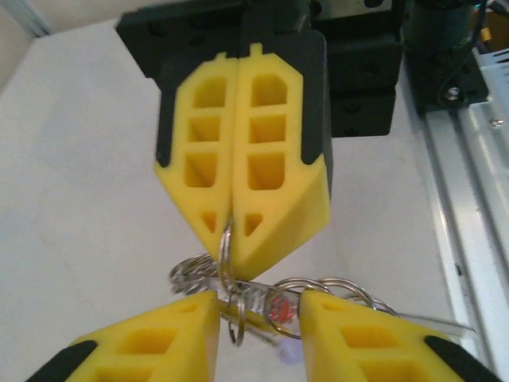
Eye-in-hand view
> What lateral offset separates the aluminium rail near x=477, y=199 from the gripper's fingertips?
Probably 19.7 cm to the right.
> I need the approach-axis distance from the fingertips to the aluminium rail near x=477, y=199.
It's 18.0 cm.
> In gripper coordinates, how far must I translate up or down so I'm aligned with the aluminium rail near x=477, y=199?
It's 5.6 cm down.
